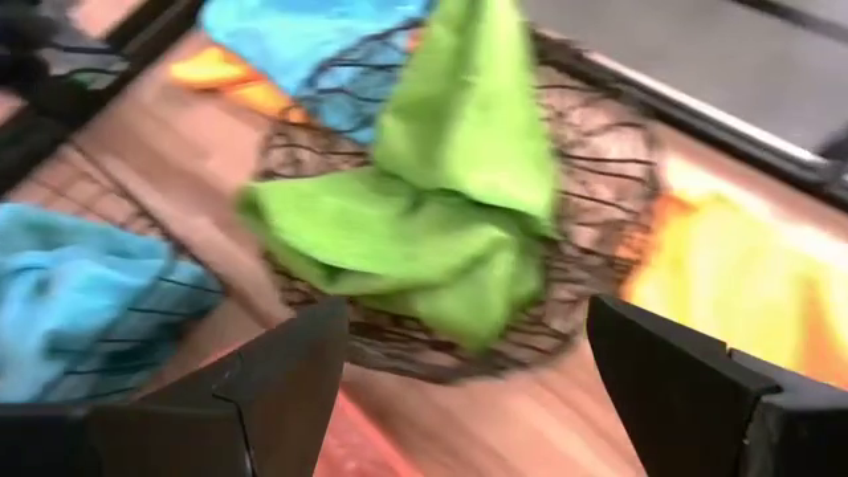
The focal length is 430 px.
How far does the arm still need to advance before the fingertips are even with the green towel at [411, 232]?

approx. 209mm

what's the forward distance to the blue towel at [84, 270] from the fingertips along the tool axis

approx. 193mm

So is the blue towel at [84, 270] left of the fingers, or right of them?

left

Is the gripper lined up with the green towel at [411, 232] to within 39mm? Yes or no?

no

